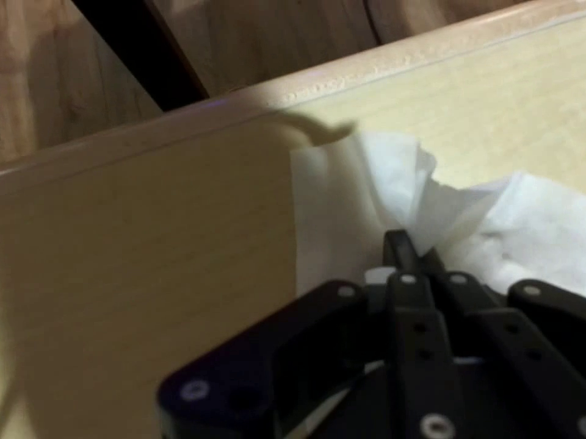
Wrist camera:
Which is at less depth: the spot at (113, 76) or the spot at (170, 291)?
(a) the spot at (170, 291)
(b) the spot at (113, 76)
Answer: a
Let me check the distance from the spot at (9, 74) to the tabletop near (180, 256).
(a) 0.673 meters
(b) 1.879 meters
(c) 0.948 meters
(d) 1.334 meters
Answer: d
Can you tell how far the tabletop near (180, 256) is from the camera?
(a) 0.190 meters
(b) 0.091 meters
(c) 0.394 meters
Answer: a
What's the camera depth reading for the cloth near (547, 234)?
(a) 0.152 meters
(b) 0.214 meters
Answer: a
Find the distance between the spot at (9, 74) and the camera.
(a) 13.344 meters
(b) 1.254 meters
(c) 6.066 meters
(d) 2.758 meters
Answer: b
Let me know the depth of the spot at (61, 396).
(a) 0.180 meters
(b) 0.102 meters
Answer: a
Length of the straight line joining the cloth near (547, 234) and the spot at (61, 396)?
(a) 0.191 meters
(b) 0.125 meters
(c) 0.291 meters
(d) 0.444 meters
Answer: a
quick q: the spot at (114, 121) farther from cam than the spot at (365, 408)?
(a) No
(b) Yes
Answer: b
